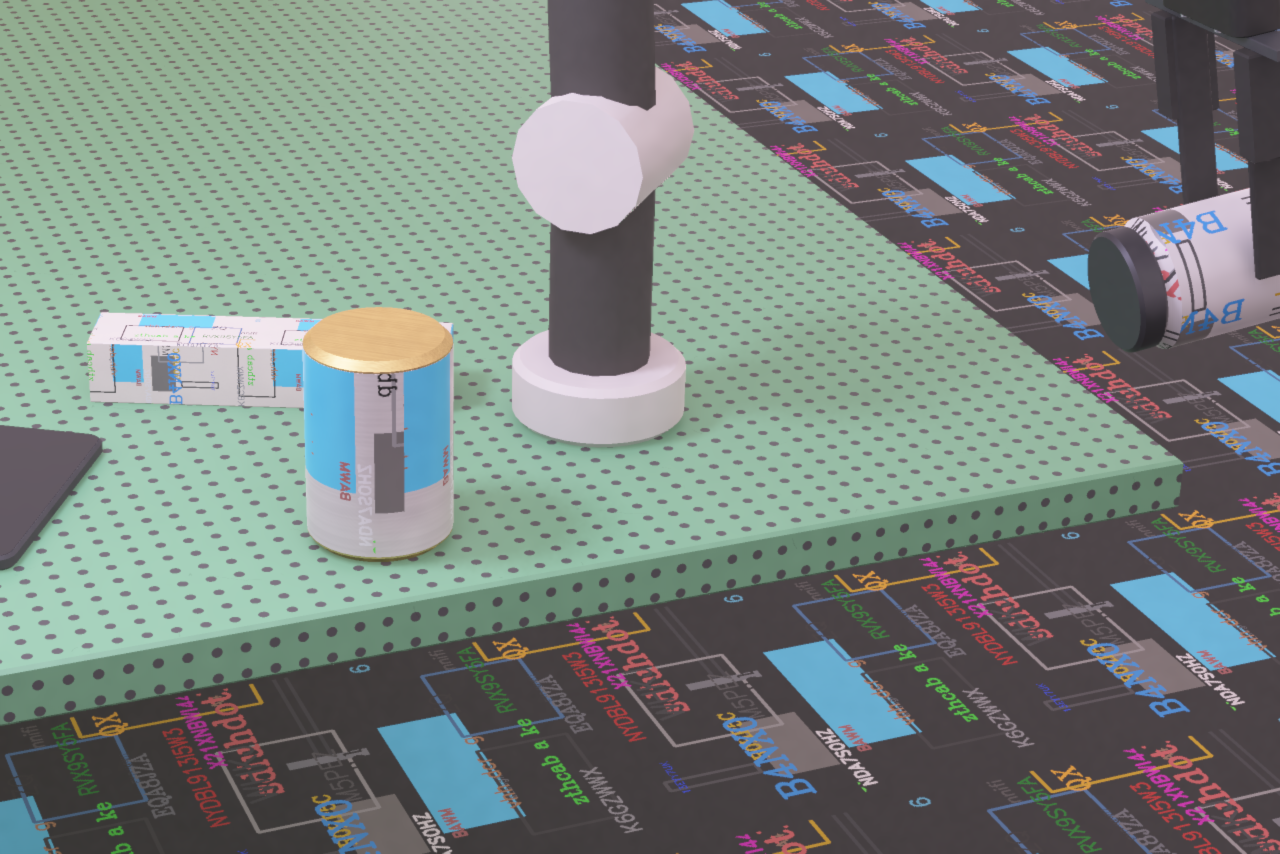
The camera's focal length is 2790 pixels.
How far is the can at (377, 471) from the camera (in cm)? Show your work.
Actual size ~ 12.7 cm
Opposite edges: (377, 307), (377, 561)
Size in the image = 561 - 307 = 254 px
Distance from the camera = focal length * actual size / size in the image = 2790 * 12.7 / 254 = 139.5 cm
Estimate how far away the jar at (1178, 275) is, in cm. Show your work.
Actual size ~ 8.4 cm
Opposite edges: (1092, 299), (1253, 255)
Size in the image = sqrt((1253 - 1092)**2 + (299 - 255)**2) = 167 px
Distance from the camera = focal length * actual size / size in the image = 2790 * 8.4 / 167 = 140.3 cm
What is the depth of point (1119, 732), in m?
2.534
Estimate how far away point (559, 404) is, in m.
1.504
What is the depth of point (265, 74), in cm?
206.2
